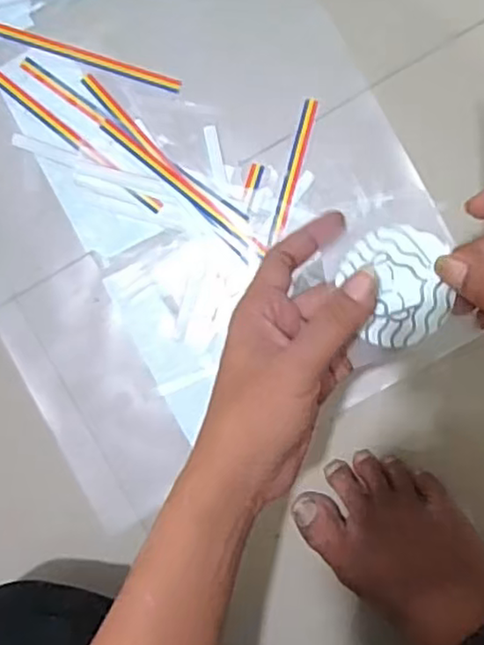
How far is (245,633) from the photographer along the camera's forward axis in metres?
0.523

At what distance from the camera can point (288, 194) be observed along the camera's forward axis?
0.526m

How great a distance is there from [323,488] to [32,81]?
1.319 ft

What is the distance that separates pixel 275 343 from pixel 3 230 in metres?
0.300

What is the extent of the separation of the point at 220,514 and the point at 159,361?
20.5cm

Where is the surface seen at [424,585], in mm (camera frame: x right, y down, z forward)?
(133, 192, 473)

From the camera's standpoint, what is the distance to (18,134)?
546 mm

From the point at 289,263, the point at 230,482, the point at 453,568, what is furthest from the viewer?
the point at 453,568

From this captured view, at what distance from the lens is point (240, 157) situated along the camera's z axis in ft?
1.736

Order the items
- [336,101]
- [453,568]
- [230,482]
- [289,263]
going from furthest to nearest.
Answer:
[336,101] → [453,568] → [289,263] → [230,482]

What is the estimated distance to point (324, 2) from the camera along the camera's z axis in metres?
0.523

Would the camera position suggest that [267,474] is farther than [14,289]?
No

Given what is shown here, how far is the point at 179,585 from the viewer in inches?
13.51

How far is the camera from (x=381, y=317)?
0.374 metres

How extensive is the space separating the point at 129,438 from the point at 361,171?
282 millimetres

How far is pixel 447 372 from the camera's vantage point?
508 mm

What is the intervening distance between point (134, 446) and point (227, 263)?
0.165 meters

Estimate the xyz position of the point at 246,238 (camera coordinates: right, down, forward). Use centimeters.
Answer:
(0.4, -6.7, 52.9)

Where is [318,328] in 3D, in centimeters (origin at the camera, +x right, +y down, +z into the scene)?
(4.1, 0.3, 35.1)

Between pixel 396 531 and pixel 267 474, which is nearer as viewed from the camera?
pixel 267 474

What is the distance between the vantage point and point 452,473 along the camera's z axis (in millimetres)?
515

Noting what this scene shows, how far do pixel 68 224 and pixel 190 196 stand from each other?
0.102 m

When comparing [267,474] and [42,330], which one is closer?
[267,474]
